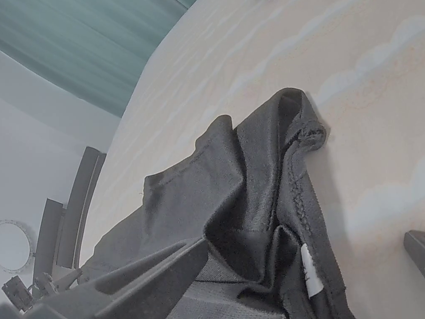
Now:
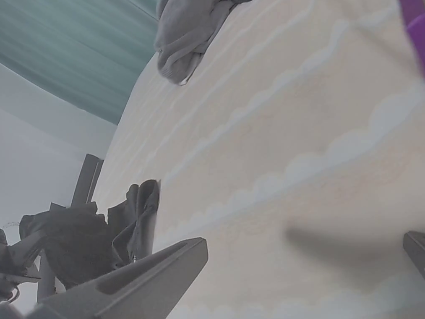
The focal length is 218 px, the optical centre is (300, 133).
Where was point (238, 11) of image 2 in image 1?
out of view
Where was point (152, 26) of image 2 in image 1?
[166, 6]
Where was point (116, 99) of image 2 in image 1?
[120, 88]
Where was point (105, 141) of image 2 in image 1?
[108, 130]
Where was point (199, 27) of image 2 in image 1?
out of view
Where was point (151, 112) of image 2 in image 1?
[206, 52]
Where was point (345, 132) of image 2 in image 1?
out of view
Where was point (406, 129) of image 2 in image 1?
out of view
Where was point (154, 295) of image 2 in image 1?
on the gripper
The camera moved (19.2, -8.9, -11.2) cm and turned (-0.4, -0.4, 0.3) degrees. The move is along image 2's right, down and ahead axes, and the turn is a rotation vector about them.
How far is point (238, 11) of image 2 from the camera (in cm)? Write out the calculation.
In image 1: out of view, so can't triangulate
Estimated depth ~ 34.2 cm
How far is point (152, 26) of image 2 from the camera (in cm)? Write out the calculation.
In image 1: (166, 6)
Lens distortion: too large to triangulate
Estimated depth ~ 139.1 cm
